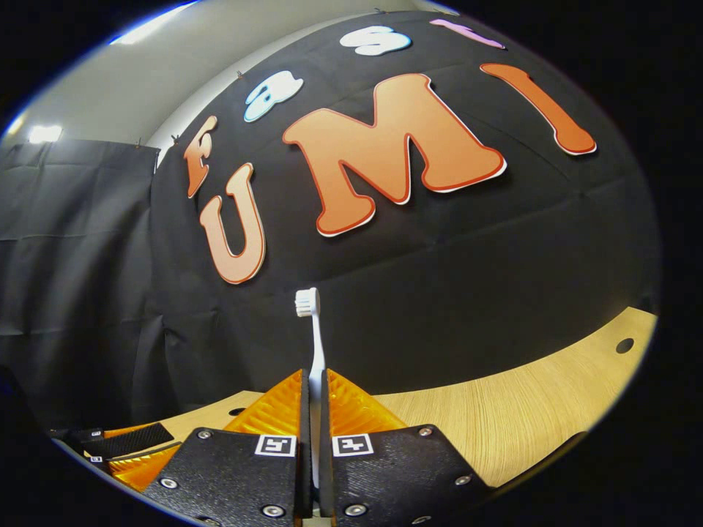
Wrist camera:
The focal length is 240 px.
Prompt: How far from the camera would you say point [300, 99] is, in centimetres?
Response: 41.5 cm

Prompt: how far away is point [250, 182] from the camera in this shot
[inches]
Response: 19.3 in

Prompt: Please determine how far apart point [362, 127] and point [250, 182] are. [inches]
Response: 11.8 in

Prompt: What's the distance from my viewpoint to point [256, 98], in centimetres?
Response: 48.0 cm

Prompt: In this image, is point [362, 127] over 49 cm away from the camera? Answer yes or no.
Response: No

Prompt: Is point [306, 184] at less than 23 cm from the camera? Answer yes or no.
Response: No

